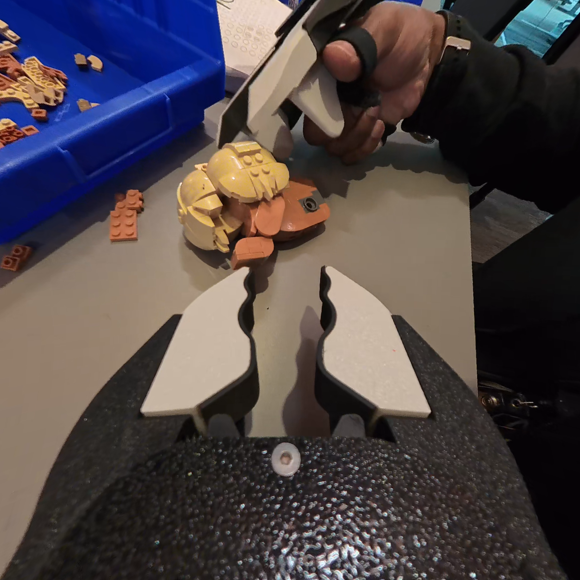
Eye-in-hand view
The direct distance between the grey table seen at (90, 315) and the blue bin seen at (122, 123) works out to 0.119 m.
Straight-line distance, point (211, 161) to the white booklet seen at (249, 33): 0.209 m.
Judging by eye, the grey table seen at (90, 315) is 0.146 m from the camera.
